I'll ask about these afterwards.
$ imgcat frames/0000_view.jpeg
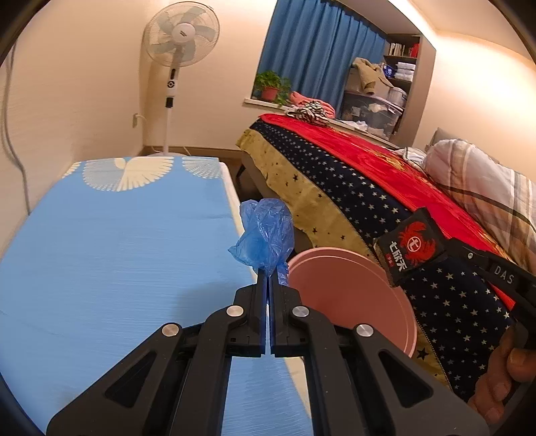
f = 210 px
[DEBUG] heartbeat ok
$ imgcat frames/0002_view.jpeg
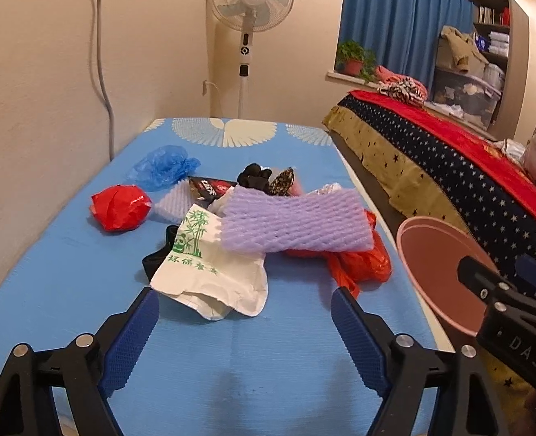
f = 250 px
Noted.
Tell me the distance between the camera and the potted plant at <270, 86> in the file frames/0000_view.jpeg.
152.6 centimeters
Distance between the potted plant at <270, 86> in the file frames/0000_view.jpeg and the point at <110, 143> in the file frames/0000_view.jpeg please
138.3 centimeters
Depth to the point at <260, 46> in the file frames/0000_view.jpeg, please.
113.2 centimeters
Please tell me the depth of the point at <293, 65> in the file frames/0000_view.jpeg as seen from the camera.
181.0 centimeters
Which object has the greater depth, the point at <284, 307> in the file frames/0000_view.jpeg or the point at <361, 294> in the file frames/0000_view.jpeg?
the point at <361, 294> in the file frames/0000_view.jpeg
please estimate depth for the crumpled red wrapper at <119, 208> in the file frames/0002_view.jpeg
26.7 centimeters
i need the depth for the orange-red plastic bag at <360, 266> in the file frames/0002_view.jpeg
24.2 centimeters
